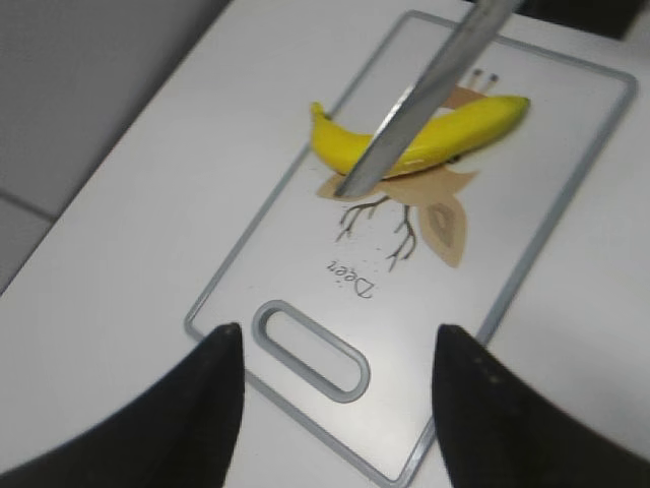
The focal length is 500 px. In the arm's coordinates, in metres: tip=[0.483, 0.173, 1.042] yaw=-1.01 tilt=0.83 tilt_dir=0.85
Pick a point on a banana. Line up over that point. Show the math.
Banana: pixel (485, 119)
Where the gripper would land: (444, 427)
Gap right in the image ~ 0.054 m
Gap up in the image ~ 0.219 m
Image right, in the arm's axes = (cos(yaw), sin(yaw)) = (cos(-1.01), sin(-1.01)) = (0.532, -0.847)
Image up, in the arm's axes = (-sin(yaw), cos(yaw)) = (0.847, 0.532)
Move = gap right * image right + gap up * image up = 0.054 * (0.532, -0.847) + 0.219 * (0.847, 0.532) = (0.214, 0.071) m
Goal = tip + move = (0.483, 0.173) + (0.214, 0.071) = (0.697, 0.244) m
Length of the move = sqrt(0.214**2 + 0.071**2) = 0.225 m
Lined up to begin with (within 0.02 m)? 0.225 >= 0.02, so no
